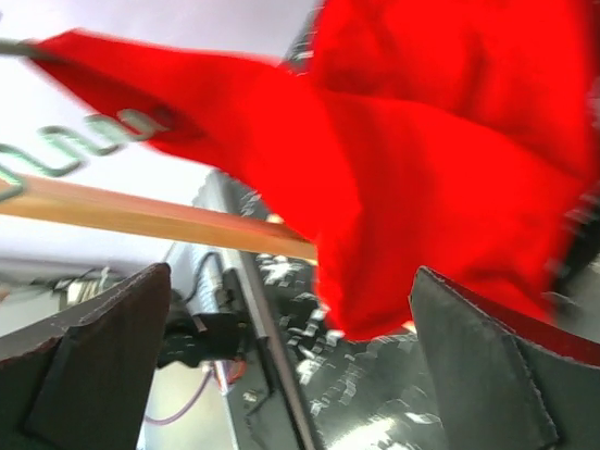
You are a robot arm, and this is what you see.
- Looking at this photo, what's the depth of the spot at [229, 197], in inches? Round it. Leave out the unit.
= 28
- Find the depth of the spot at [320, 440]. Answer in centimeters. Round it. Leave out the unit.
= 45
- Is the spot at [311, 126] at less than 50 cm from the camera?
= Yes
